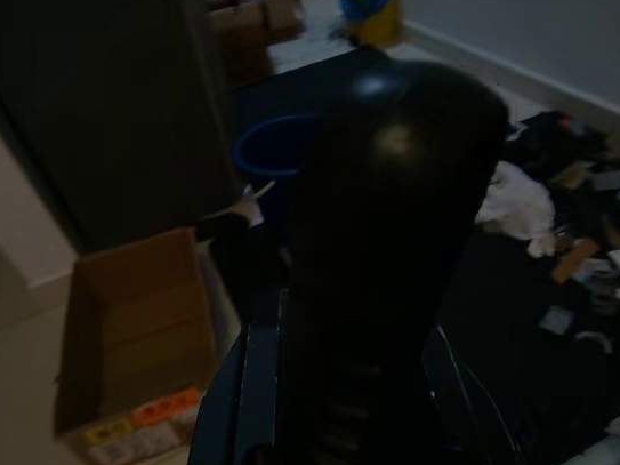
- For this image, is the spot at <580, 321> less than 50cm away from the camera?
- No
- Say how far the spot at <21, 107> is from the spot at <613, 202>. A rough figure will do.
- About 142cm
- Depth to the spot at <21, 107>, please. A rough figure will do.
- About 99cm
